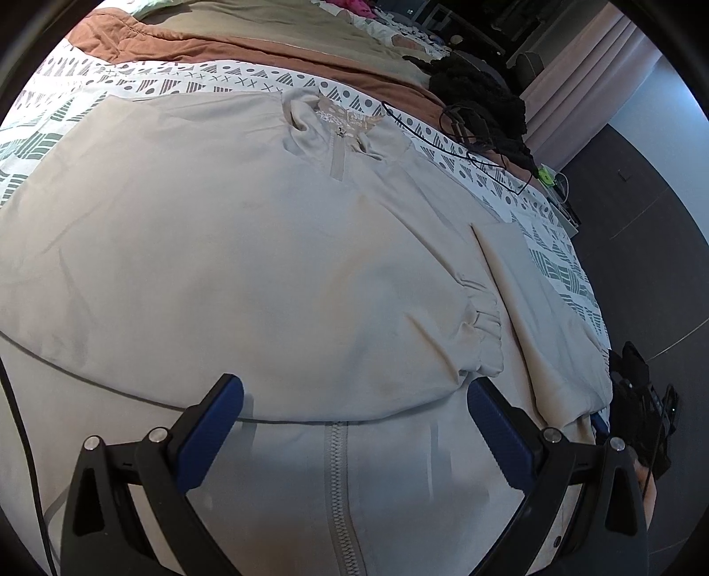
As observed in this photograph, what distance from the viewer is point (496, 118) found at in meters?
0.565

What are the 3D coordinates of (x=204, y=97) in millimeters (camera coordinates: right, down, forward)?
(-187, -257, 235)

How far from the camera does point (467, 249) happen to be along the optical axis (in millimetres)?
285

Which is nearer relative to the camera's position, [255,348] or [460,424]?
[255,348]

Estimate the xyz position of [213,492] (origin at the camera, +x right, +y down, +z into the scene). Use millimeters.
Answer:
(-66, 91, 92)

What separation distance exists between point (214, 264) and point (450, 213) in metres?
0.293

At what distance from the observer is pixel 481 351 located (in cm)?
17.2

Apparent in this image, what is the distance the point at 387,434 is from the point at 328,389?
0.160 feet

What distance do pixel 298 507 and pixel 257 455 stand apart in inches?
1.33

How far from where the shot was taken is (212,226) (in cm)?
16.0

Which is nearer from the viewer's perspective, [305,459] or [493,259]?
[305,459]

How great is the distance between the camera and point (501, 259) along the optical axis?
0.938 ft

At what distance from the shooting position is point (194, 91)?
0.257m

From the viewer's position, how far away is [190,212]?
159 millimetres

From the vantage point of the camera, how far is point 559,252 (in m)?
0.497

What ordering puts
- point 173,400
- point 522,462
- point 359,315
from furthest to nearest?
point 359,315
point 173,400
point 522,462

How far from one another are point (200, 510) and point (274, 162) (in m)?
0.261

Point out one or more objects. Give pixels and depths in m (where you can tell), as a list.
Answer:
- patterned bedsheet (146,84)
- zipper (339,483): 0.120 m
- thin cable (445,150)
- jacket (275,266): 0.164 m
- brown blanket (231,49)
